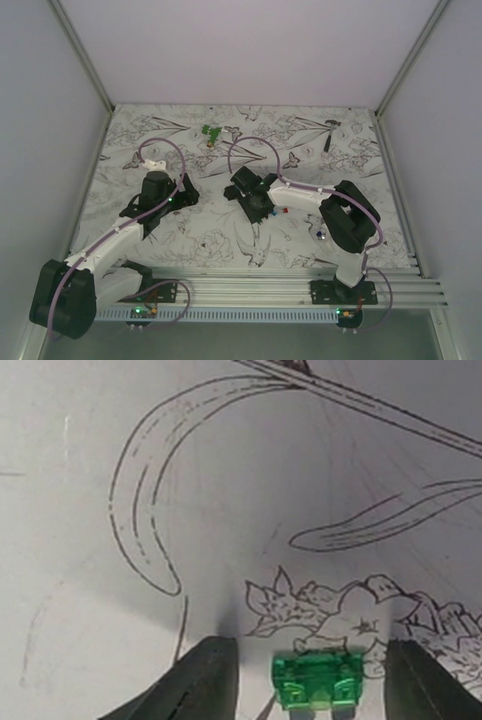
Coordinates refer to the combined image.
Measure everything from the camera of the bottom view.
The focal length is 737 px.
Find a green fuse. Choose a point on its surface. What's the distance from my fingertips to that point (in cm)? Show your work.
Where the fingertips would meet: at (293, 656), depth ≈ 14.9 cm
Green fuse: at (318, 681), depth ≈ 15.3 cm
Ahead = object depth - fingertip depth = 15.3 - 14.9 = 0.4 cm
Right of the fingertips ≈ 0.5 cm
Down from the fingertips ≈ 0.6 cm
Distance = √(ahead² + right² + down²) = √(0.4² + 0.5² + 0.6²) = 0.9 cm
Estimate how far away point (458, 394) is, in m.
0.123
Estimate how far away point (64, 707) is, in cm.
16.0
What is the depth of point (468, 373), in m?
0.121
